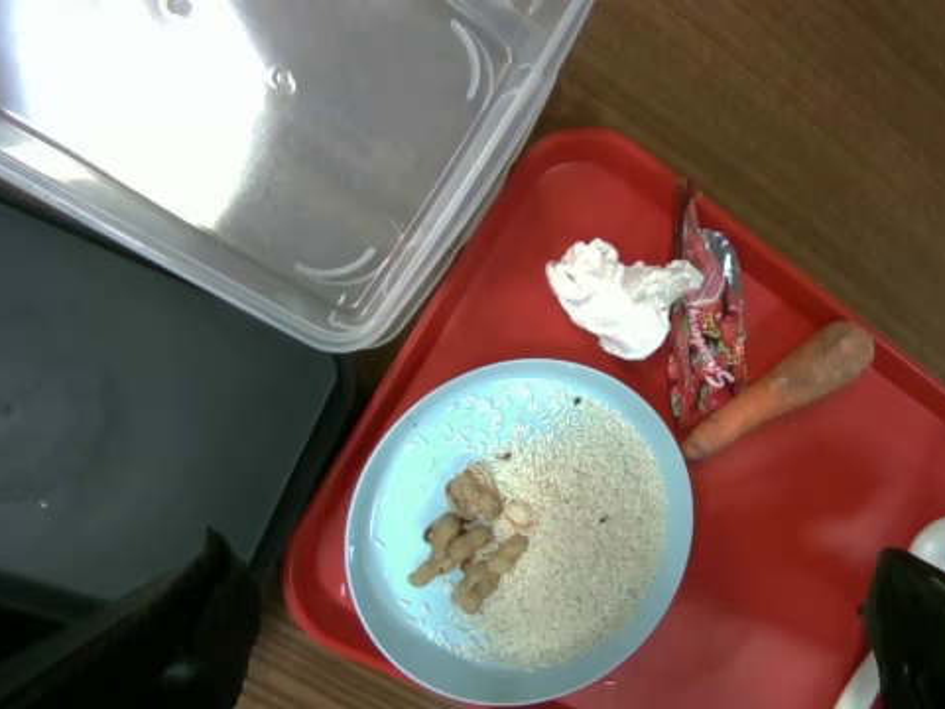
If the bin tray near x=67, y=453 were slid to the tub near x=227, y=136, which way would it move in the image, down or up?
Up
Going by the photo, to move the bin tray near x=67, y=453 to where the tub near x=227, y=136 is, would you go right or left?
Right
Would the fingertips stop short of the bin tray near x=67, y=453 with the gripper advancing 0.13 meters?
Yes
